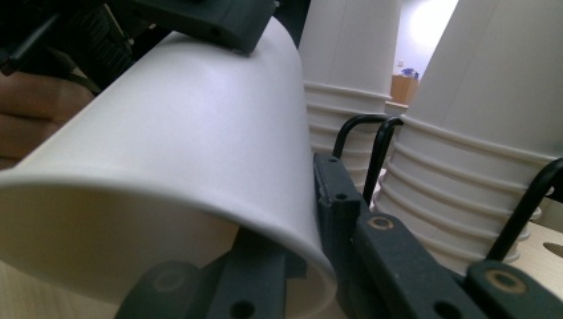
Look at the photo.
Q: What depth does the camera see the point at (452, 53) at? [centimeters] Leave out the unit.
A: 15.6
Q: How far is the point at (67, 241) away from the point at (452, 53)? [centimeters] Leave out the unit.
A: 19.1
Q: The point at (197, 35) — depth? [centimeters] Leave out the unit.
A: 9.4
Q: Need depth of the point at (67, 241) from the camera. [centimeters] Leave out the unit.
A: 8.6
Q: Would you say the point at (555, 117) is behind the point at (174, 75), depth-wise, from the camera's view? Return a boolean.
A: True
